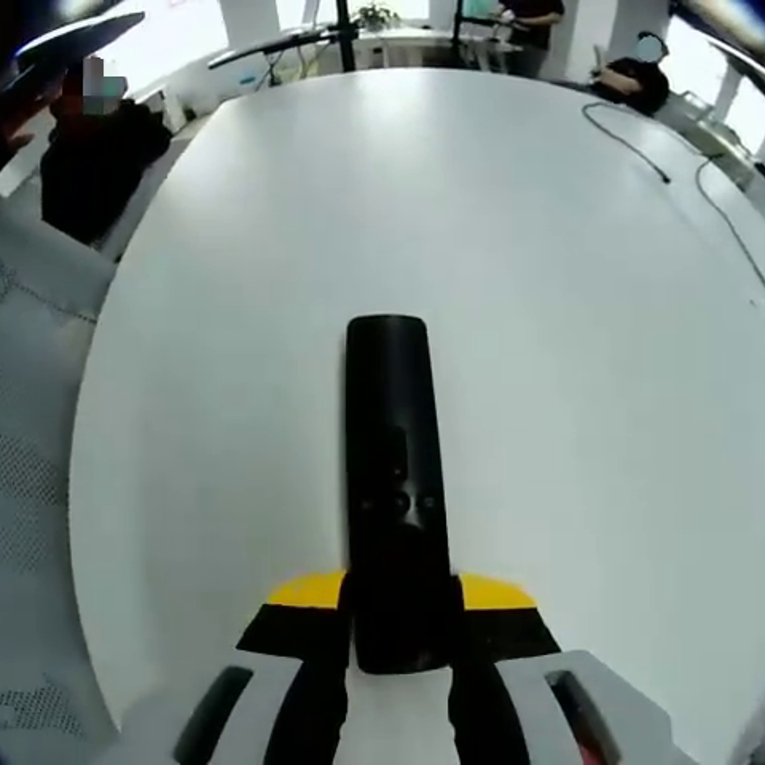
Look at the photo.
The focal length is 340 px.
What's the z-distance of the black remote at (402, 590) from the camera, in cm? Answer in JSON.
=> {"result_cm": 10.5}
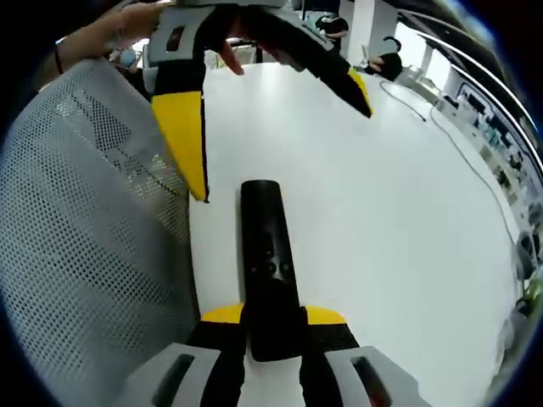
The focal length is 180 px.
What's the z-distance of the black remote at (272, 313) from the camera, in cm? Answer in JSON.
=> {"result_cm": 10.9}
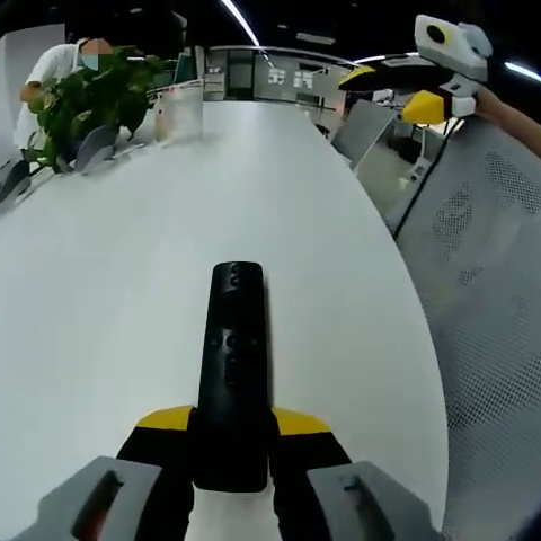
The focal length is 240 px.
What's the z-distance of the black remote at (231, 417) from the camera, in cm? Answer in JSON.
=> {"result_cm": 10.2}
